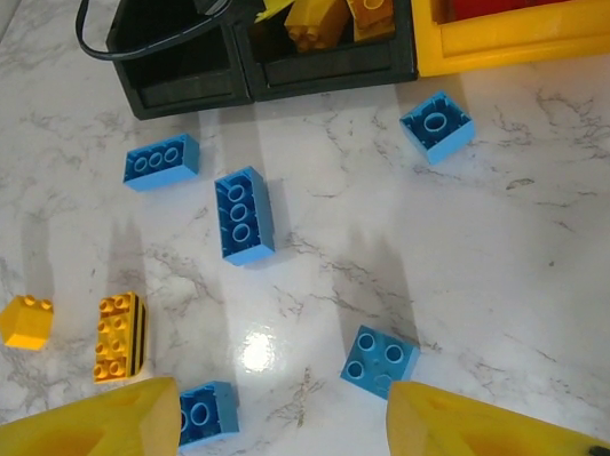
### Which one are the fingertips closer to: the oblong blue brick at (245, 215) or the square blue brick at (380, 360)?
The square blue brick

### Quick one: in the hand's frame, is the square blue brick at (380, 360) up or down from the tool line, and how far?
Down: 9.1 centimeters

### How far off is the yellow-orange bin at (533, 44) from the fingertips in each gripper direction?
Right: 13.7 centimeters, then up: 6.3 centimeters, then forward: 19.9 centimeters

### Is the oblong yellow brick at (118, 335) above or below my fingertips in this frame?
Above

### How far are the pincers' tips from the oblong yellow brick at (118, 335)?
About 26.6 centimeters

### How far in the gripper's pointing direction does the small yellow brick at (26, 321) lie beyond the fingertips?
About 23.3 centimeters

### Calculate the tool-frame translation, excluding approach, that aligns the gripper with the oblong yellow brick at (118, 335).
Left: 12.1 centimeters, then down: 13.4 centimeters

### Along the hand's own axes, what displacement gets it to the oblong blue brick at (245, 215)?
Left: 2.8 centimeters, then down: 4.9 centimeters, then forward: 21.7 centimeters

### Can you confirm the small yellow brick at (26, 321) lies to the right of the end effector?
No

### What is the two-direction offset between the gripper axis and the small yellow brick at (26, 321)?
Left: 21.4 centimeters, then down: 15.2 centimeters

